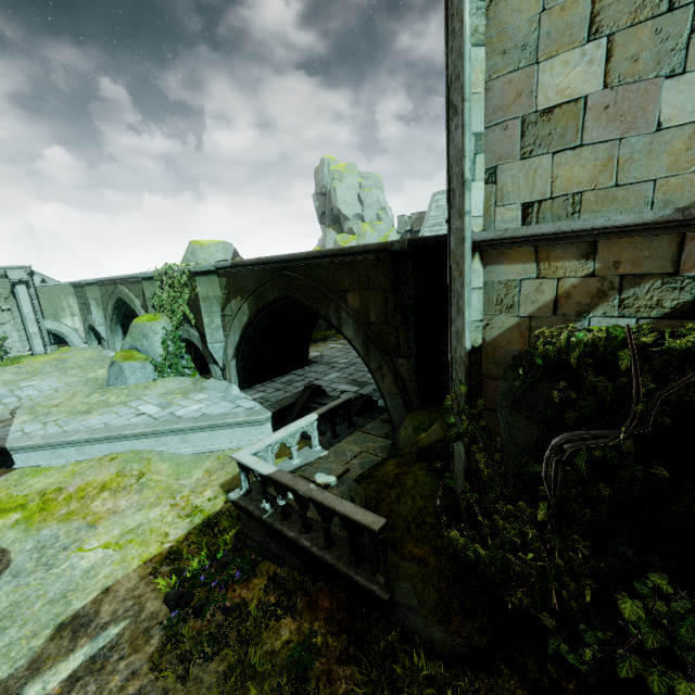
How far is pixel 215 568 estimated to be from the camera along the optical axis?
6805 mm

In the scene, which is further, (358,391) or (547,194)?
(358,391)

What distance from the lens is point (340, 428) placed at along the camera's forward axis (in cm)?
997

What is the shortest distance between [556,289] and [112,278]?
2271cm

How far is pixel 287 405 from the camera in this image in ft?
39.4

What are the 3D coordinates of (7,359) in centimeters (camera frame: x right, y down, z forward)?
(-2261, 83, 2308)

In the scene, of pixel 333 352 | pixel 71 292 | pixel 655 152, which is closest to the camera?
pixel 655 152

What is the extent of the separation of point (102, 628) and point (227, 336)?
9.15 m

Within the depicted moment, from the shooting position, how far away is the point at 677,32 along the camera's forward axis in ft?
10.1

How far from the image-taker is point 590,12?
340 cm

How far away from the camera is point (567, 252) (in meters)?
3.96

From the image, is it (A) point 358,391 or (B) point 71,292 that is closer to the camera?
(A) point 358,391

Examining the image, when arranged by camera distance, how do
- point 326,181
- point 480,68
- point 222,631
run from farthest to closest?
1. point 326,181
2. point 222,631
3. point 480,68

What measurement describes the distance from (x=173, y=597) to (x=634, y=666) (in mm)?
6597

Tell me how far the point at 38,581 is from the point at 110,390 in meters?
8.93

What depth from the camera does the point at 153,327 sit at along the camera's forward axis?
15625 millimetres

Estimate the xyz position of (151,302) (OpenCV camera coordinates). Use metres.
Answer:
(-9.27, -2.13, 16.44)

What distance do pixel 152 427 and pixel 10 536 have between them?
3.89 metres

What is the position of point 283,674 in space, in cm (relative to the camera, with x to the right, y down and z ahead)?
(-86, 442, 469)

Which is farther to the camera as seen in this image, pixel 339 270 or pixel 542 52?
pixel 339 270

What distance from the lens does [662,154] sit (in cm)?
331

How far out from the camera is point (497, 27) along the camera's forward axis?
12.8 feet

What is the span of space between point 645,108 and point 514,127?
3.88ft
